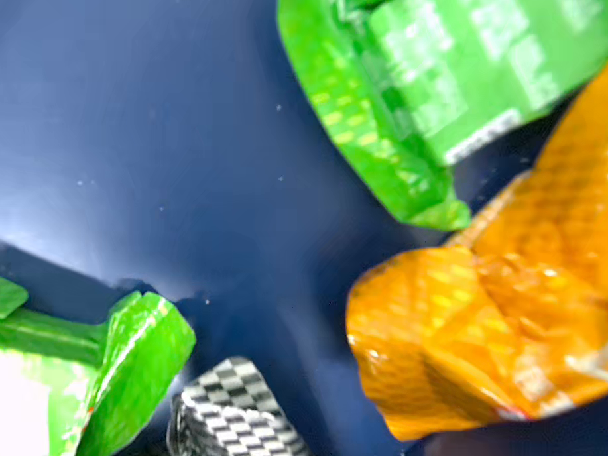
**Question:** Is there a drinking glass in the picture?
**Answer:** No, there is no drinking glass in view.

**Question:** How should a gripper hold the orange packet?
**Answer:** Gently, without crushing the contents.

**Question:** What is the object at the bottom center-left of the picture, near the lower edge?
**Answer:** It is a shiny wrapper with a black-and-white checkered pattern.

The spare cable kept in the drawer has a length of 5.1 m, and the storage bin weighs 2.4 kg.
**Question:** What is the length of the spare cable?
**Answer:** The spare cable is 5.1 m long.

**Question:** Range to the point located at (251, 441)?
**Answer:** 4 in

**Question:** Estimate how far from the lens the spot at pixel (239, 388) is.
**Answer:** 4 in

